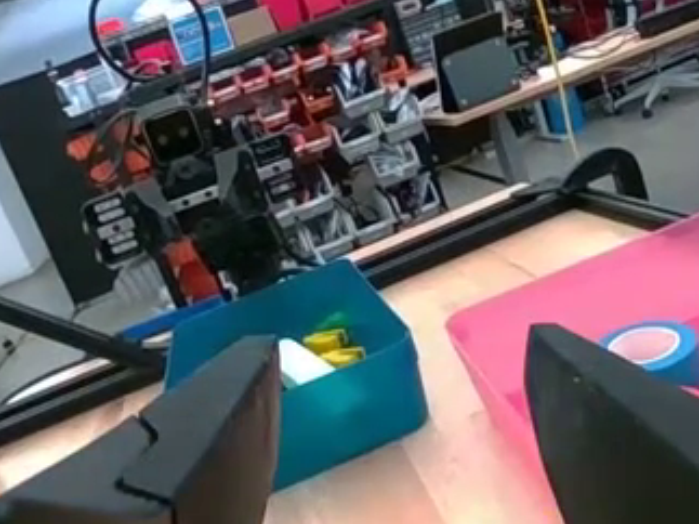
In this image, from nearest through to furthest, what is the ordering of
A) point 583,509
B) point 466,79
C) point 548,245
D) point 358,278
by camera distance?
point 583,509
point 358,278
point 548,245
point 466,79

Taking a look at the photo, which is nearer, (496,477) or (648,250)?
(496,477)

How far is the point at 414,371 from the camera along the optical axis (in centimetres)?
47.2

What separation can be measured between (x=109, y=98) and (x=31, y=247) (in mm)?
2896

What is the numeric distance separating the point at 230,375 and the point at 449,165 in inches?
154.18

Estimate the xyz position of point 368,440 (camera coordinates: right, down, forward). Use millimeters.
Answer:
(13, 120, 478)

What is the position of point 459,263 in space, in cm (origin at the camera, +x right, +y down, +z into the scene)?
(12.0, 0.0, 77.0)

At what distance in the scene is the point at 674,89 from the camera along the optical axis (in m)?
4.65

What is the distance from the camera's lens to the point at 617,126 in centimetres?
451.4

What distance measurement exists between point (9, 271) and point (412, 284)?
5058 mm

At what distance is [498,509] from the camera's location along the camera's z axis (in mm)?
382

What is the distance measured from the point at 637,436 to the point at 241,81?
7.716 ft

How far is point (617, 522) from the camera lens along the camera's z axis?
8.0cm

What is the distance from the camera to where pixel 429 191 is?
2.46 metres

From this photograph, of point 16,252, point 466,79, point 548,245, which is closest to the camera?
point 548,245

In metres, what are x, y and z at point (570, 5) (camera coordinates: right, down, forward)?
(1.460, -1.700, 4.572)

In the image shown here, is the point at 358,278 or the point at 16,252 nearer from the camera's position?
the point at 358,278

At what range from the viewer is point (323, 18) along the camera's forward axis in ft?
7.31

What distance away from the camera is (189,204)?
565mm

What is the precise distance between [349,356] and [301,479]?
0.436 ft

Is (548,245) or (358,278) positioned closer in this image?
(358,278)

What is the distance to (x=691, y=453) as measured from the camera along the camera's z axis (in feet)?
0.22

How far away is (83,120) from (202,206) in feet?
7.83
